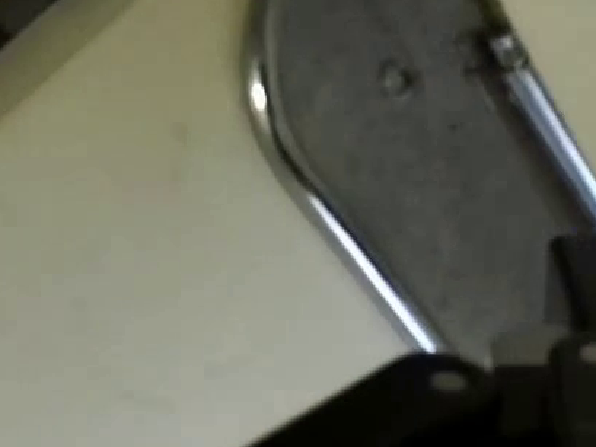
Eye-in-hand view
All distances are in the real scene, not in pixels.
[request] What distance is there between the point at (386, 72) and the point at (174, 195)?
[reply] 44 mm.
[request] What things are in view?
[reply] A gray metal object with a shiny rim, a cream-colored surface, black gripper parts, and a pale edge beside a dark area in the corner.
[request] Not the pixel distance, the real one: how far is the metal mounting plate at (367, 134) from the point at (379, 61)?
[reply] 13 mm.
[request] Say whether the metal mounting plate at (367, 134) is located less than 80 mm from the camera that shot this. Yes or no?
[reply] No.
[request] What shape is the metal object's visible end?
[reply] It is a flat, elongated form with a rounded, bent outline on its left side.
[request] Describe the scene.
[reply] A flat gray metal object with a shiny, rounded rim lies on a plain cream-colored surface. Black gripper parts reach in from the lower right, and a dark area with a pale edge shows in the top left corner. The picture is rather blurry.
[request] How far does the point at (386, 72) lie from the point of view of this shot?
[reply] 179 mm.
